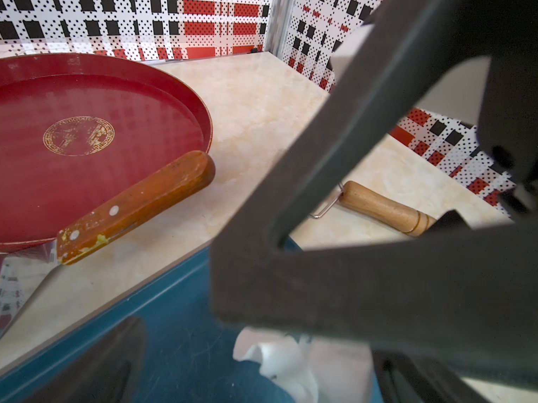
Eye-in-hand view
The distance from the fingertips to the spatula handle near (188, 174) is 0.095 m.
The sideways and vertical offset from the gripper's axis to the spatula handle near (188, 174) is 0.042 m left and 0.031 m up.
